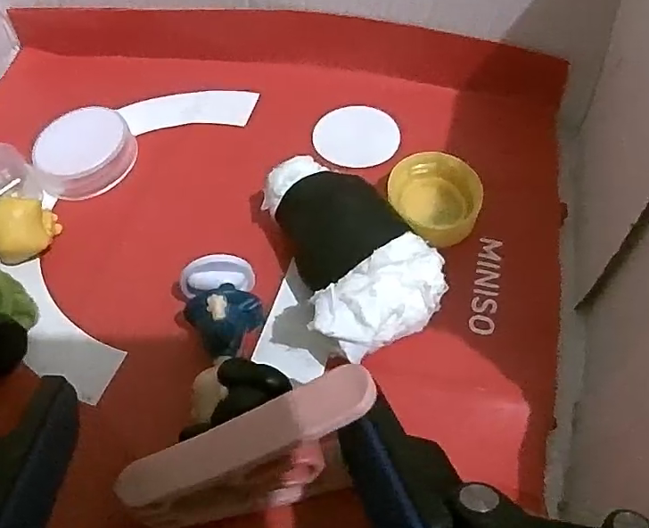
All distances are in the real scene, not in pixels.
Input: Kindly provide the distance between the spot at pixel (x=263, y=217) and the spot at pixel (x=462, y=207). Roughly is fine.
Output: The spot at pixel (x=462, y=207) lies at a distance from the spot at pixel (x=263, y=217) of about 6 cm.
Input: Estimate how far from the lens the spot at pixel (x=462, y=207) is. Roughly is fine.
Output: The range from the camera to the spot at pixel (x=462, y=207) is 17 cm.
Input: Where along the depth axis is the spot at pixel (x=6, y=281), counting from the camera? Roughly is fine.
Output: The photo places the spot at pixel (x=6, y=281) at a depth of 14 cm.
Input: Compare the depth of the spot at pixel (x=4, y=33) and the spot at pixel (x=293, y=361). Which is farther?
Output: Of the spot at pixel (x=4, y=33) and the spot at pixel (x=293, y=361), the more remote from the camera is the spot at pixel (x=4, y=33).
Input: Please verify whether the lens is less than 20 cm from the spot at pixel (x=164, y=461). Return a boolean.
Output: True
